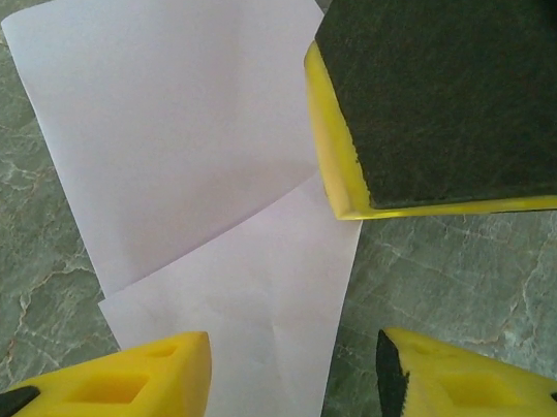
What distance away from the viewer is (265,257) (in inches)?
4.87

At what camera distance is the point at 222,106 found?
0.447 feet

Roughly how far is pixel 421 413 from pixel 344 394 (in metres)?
0.059

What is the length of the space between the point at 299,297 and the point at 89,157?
0.080 meters

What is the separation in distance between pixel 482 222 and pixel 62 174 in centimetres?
13.4

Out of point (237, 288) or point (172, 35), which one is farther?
point (172, 35)

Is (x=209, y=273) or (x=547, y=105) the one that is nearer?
(x=547, y=105)

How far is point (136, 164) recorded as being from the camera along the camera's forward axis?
0.130 metres

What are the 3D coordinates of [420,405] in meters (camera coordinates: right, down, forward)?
(0.021, 0.030, 0.061)

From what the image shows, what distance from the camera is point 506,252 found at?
0.126 meters

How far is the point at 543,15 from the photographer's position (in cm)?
4.3

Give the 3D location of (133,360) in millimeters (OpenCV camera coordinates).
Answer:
(-27, 28, 76)

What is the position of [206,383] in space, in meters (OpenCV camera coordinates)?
(-0.017, 0.040, 0.094)

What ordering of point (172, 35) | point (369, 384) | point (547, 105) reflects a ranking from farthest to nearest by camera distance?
point (172, 35) > point (369, 384) > point (547, 105)

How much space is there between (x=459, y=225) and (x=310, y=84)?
7.8 centimetres

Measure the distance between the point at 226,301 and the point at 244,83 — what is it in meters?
0.073

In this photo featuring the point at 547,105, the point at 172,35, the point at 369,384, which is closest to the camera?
the point at 547,105

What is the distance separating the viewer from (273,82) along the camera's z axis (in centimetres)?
13.9

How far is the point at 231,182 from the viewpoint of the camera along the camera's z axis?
130 mm

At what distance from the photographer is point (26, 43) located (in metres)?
0.140

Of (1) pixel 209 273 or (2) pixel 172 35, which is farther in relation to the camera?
(2) pixel 172 35

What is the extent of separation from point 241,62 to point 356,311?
0.300 ft

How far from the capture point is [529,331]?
0.120 metres
